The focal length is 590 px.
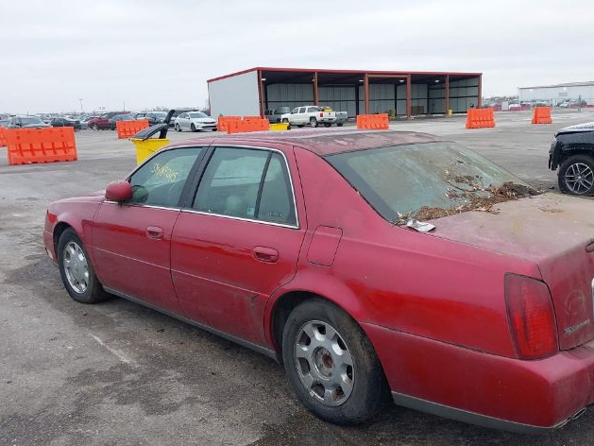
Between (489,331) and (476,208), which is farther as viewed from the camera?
(476,208)

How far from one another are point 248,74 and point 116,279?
4720cm

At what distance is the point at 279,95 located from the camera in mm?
56812

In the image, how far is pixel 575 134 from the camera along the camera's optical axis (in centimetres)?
936

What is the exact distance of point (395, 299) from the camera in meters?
2.68

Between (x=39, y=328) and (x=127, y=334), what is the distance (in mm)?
799

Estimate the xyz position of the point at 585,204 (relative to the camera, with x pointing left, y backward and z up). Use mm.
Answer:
(-1693, -3371, 109)

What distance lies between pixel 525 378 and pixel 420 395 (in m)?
0.53

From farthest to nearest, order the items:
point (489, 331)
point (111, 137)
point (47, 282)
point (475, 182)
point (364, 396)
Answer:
point (111, 137)
point (47, 282)
point (475, 182)
point (364, 396)
point (489, 331)

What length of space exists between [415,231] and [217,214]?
1.46 meters

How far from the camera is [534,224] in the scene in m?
2.88

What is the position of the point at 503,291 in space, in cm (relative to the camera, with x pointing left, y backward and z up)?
(-85, -239, -28)

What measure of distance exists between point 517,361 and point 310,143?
69.0 inches

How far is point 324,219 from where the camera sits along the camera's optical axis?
3118 mm

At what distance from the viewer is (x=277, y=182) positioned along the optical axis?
349 cm

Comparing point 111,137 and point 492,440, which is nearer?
point 492,440

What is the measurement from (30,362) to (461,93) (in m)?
64.3

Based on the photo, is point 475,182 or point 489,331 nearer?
point 489,331

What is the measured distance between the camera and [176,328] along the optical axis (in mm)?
4699

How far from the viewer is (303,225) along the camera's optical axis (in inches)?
126

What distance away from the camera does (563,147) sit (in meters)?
9.59

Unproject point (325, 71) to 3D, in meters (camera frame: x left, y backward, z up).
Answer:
(-2.50, -51.94, 13.22)

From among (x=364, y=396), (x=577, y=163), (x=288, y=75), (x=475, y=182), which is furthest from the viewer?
(x=288, y=75)
